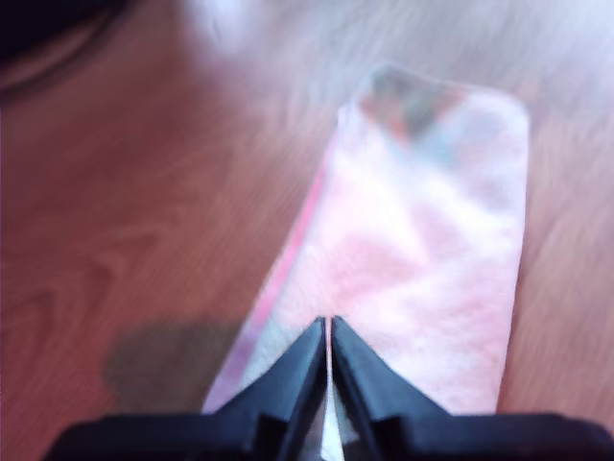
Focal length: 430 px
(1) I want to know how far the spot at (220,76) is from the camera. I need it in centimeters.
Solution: 30.9 cm
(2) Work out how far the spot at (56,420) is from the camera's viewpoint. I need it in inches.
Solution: 7.6 in
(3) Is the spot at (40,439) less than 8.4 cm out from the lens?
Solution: nope
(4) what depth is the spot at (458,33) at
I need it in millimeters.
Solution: 351 mm
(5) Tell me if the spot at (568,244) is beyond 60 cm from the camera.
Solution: nope
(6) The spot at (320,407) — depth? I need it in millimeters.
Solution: 112 mm
